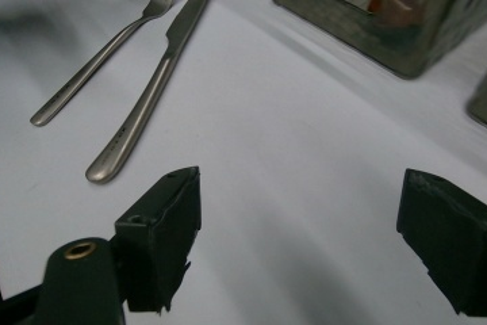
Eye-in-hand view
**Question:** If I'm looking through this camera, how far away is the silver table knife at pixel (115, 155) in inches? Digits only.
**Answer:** 7.4

